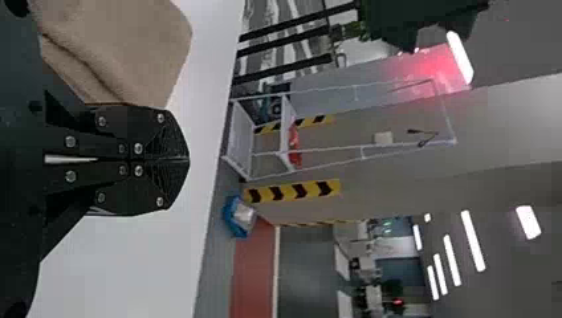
Compute the depth of pixel (481, 129) in camera coordinates. Roughly is fine. Reply in plain English.
Pixel (481, 129) lies at roughly 2.0 metres from the camera.
Pixel (318, 167) vs pixel (351, 292): is the first one nearer the camera? Reply YES or NO.
YES
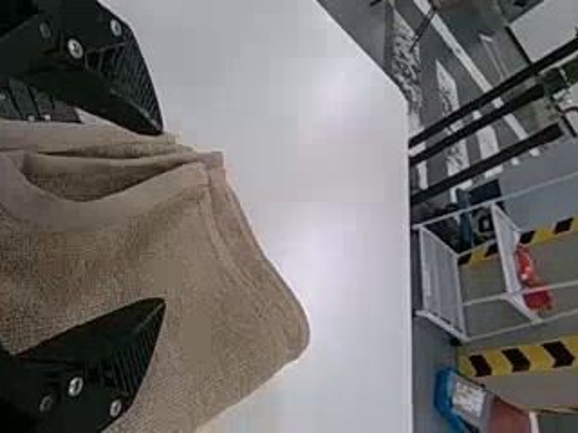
Compute the depth of pixel (441, 266) in camera coordinates. Roughly is fine. Reply in plain English.
Pixel (441, 266) lies at roughly 2.2 metres from the camera.
Pixel (324, 316) vs pixel (537, 35): is the first one nearer the camera? Reply YES or NO.
YES
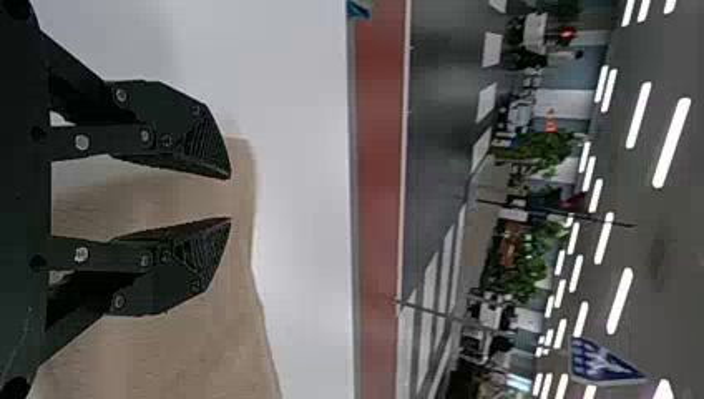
Compute the depth of pixel (658, 248) in camera coordinates. Roughly is fine. Reply in plain English.
Pixel (658, 248) lies at roughly 4.9 metres from the camera.
Pixel (681, 316) vs pixel (314, 64): is the first one nearer the camera? Reply YES or NO.
NO
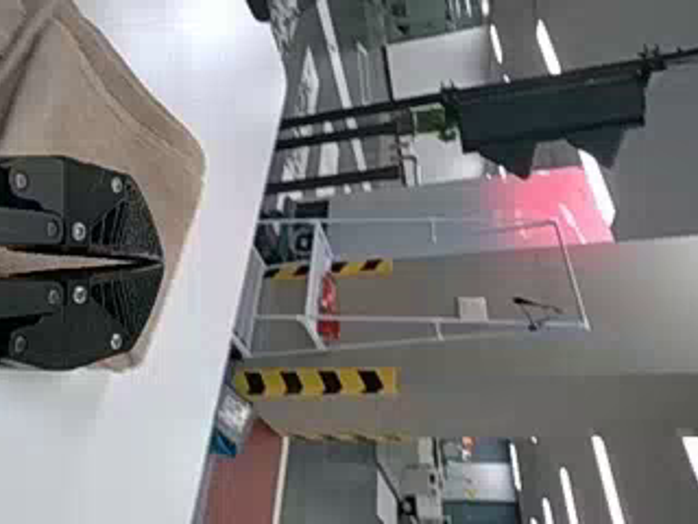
Compute the depth of pixel (411, 247) in camera coordinates. Roughly is fine. Reply in plain English.
Pixel (411, 247) lies at roughly 2.5 metres from the camera.
Pixel (212, 258) vs pixel (489, 339): is the first one nearer the camera? Reply YES or NO.
YES
